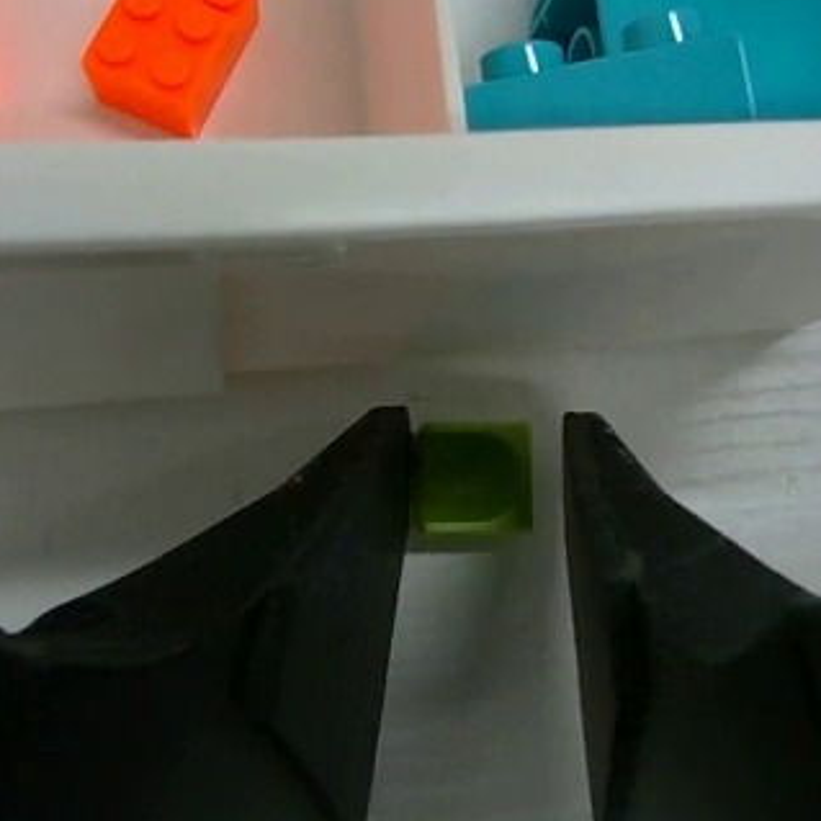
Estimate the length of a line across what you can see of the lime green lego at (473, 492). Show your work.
Actual size ~ 1.6 cm
Endpoints: (473, 425), (473, 536)
Apparent size = 536 - 425 = 111 px
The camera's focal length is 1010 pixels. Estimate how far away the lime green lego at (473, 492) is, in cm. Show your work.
Distance = focal length * actual size / apparent size = 1010 * 1.6 / 111 = 14.6 cm
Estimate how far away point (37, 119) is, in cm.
14.9
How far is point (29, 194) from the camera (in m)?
0.059
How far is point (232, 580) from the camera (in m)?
0.084
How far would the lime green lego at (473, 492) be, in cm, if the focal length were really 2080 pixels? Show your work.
Distance = focal length * actual size / apparent size = 2080 * 1.6 / 111 = 30.0 cm
